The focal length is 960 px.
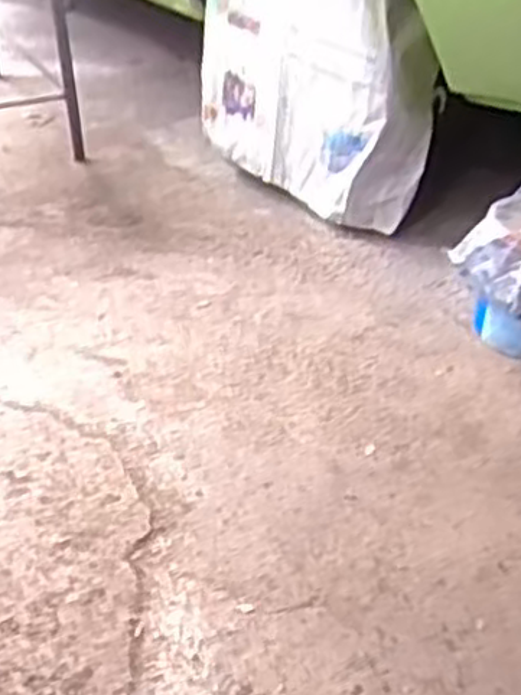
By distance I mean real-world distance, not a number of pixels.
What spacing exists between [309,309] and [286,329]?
8.0 cm

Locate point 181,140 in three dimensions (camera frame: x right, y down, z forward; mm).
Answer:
(-178, -465, 2240)

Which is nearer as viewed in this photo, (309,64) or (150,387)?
(150,387)

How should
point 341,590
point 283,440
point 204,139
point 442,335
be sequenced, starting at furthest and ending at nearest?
point 204,139 > point 442,335 > point 283,440 > point 341,590

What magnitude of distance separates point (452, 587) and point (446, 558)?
0.044m

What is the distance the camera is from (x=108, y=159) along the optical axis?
218.9cm

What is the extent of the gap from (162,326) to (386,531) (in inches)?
23.05

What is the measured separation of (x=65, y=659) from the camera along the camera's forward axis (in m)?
1.009

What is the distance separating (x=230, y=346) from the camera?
60.83 inches

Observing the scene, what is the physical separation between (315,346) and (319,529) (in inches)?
17.01

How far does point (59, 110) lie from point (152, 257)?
0.760 metres

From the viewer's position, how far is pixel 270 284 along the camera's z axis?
1725mm

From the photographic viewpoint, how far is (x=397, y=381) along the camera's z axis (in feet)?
4.847

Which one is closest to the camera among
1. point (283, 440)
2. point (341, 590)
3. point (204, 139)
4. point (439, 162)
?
point (341, 590)

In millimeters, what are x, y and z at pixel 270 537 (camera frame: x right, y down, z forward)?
(12, 236, 1172)

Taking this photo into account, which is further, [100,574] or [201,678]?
[100,574]

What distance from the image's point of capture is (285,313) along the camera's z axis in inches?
64.62

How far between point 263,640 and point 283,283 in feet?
2.695

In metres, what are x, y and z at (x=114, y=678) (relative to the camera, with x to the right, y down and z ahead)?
(-0.155, 0.350, 0.989)

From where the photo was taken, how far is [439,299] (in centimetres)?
170.1

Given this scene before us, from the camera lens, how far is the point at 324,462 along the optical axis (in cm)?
129.5

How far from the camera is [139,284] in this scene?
1709 millimetres

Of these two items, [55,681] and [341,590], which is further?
[341,590]
